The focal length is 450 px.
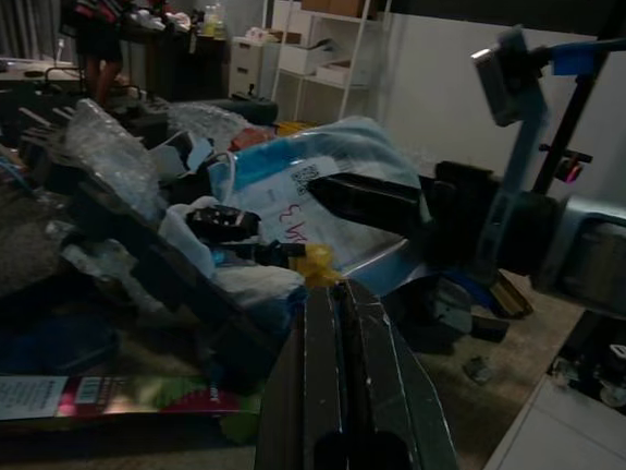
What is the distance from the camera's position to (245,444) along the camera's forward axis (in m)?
0.230

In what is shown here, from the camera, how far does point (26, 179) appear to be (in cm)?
34.4

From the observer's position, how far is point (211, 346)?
246 mm

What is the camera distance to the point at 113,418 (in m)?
0.217

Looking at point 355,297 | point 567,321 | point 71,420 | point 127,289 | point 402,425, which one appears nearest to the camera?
point 402,425

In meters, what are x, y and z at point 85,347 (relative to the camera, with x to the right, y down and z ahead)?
(-0.135, 0.067, 0.261)

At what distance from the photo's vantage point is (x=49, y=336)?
0.261m

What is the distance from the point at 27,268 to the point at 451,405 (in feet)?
0.891

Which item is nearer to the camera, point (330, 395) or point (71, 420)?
point (330, 395)

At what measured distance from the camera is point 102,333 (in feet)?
0.891

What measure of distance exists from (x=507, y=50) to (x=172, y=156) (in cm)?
27.0

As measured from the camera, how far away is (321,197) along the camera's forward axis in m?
0.309

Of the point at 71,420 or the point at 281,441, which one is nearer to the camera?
the point at 281,441

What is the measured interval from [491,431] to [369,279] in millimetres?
117

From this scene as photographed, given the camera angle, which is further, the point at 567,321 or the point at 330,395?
the point at 567,321

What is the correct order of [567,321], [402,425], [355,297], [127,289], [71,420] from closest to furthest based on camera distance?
[402,425]
[355,297]
[71,420]
[127,289]
[567,321]

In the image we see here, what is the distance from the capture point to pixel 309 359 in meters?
0.077

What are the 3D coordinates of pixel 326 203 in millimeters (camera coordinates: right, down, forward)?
(9, -22, 306)

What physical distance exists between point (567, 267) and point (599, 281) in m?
0.016

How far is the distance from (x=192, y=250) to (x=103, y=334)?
0.074 metres

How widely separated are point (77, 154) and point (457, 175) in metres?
0.298

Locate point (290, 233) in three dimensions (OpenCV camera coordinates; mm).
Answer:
(-16, -1, 315)

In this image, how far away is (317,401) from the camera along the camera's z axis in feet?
0.226
